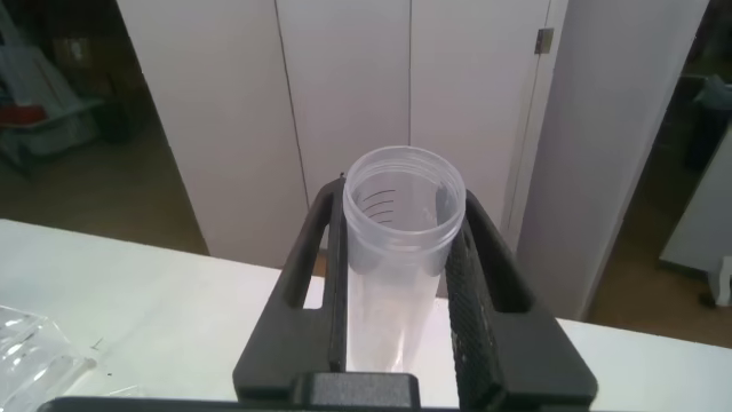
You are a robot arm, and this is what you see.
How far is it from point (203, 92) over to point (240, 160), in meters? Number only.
0.25
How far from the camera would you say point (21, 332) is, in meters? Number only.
0.32
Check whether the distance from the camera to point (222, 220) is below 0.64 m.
no
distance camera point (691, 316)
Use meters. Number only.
1.19
